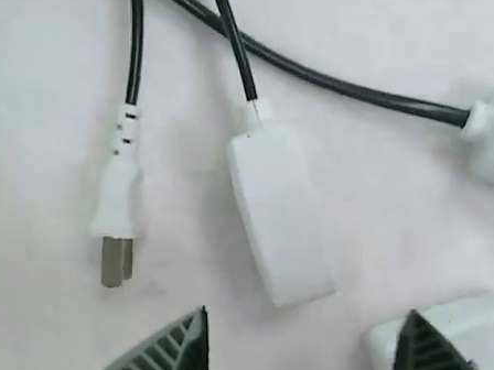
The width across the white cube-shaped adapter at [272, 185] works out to 2.2 cm.
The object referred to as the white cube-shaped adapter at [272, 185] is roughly 6.1 cm long.
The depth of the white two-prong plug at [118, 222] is 15.5 cm.
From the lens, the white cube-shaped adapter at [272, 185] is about 14.1 cm away.
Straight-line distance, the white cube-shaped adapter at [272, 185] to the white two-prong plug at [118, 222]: 5.0 cm.
